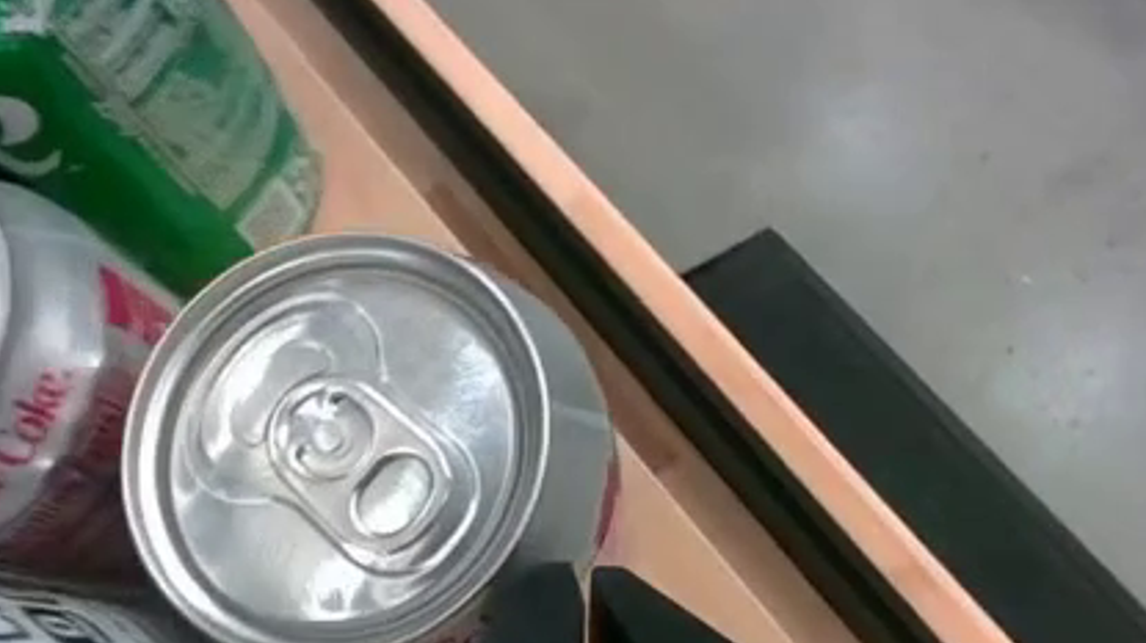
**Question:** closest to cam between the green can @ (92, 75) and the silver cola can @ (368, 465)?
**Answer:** The silver cola can.

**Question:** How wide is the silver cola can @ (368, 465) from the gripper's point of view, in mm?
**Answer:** About 59mm.

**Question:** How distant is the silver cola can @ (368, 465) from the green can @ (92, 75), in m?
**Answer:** About 0.110m.

